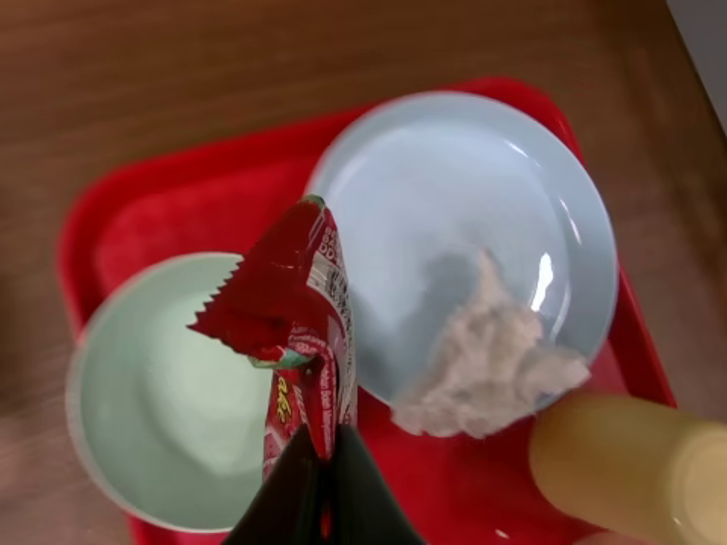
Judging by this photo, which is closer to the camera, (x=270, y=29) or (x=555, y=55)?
(x=270, y=29)

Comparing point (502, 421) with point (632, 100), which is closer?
point (502, 421)

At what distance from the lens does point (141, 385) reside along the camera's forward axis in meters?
0.233

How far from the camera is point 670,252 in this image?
0.332 m

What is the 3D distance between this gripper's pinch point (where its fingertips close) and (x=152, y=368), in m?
0.177

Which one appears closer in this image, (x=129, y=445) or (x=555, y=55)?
(x=129, y=445)

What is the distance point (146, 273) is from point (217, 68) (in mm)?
140

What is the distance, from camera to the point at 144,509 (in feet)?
0.636

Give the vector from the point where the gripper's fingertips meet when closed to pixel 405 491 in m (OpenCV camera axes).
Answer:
(0.030, 0.084, 0.172)

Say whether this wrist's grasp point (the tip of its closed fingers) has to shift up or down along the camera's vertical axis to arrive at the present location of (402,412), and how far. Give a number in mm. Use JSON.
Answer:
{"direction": "down", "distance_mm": 29}

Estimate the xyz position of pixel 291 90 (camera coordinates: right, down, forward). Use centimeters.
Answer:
(-4.3, -10.8, 28.9)

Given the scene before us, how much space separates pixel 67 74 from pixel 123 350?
0.161 meters

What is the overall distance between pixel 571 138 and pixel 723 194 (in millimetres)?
127

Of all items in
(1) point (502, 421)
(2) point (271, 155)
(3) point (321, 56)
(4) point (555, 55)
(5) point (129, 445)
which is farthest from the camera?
(4) point (555, 55)

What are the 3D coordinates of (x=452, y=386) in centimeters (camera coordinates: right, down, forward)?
(3.9, 5.0, 22.0)

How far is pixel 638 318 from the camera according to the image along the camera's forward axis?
0.298 metres

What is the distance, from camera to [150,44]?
274 millimetres

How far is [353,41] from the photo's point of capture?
30.3 cm

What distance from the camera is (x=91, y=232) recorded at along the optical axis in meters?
0.243

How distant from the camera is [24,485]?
0.745 feet

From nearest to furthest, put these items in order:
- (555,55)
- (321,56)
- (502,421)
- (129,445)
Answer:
(129,445) < (502,421) < (321,56) < (555,55)

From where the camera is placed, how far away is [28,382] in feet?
0.768

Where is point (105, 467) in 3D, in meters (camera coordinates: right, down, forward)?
(-0.106, 0.080, 0.194)

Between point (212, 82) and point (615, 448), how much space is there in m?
0.281

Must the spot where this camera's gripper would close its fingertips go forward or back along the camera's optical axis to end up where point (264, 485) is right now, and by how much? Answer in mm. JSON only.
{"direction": "back", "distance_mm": 26}

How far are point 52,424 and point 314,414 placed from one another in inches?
8.69

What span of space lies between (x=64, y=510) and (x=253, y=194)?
187 mm
